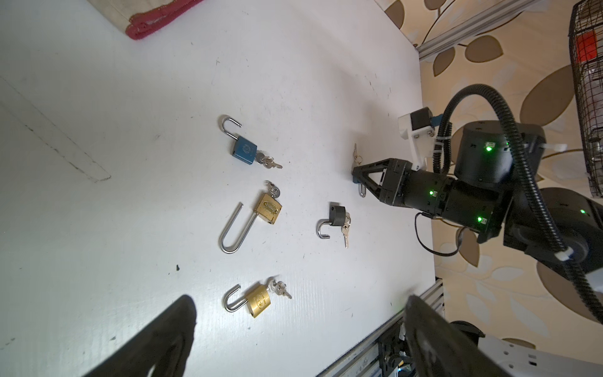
### Of the two objects the key located at 281,287 and the black padlock located at 338,211, which is at the smaller distance from the gripper's fingertips? Return JSON.
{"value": "key"}

### For the black padlock located at 338,211, the stationary target, which direction must the small blue padlock located at 246,150 be moved horizontally in the image? Return JSON.
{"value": "right"}

### Which way does the small blue padlock located at 246,150 have to go in the picture to reach the black padlock located at 338,211? Up or down? Return JSON.
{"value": "down"}

